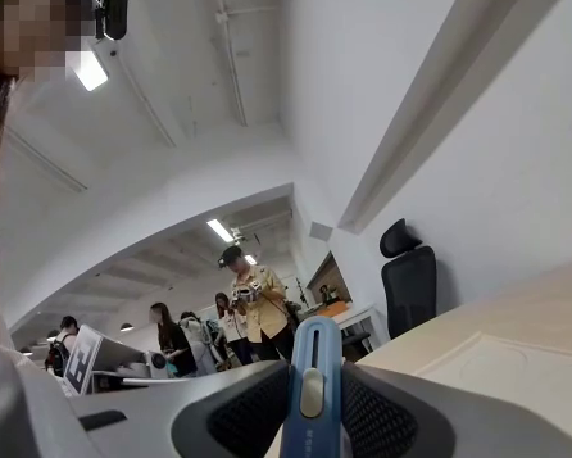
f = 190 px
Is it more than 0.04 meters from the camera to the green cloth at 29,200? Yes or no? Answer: I can't answer that: there isn't a green cloth in the photo.
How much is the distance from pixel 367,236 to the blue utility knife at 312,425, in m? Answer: About 1.7 meters, straight-line.
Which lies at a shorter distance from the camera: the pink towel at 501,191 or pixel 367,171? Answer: The camera can't see the pink towel from here.
